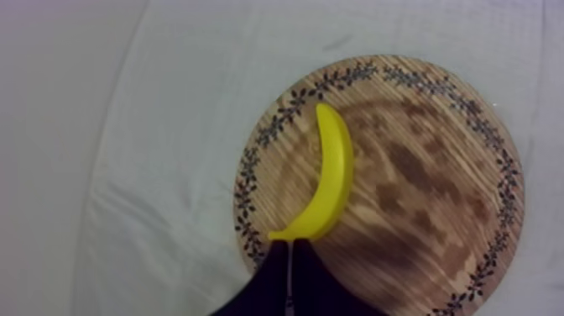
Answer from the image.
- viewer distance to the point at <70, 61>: 37.4 cm.
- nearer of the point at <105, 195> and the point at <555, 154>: The point at <555, 154>.
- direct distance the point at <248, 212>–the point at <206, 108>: 15.2 cm.
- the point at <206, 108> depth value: 42.9 cm.
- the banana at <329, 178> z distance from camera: 34.2 cm.
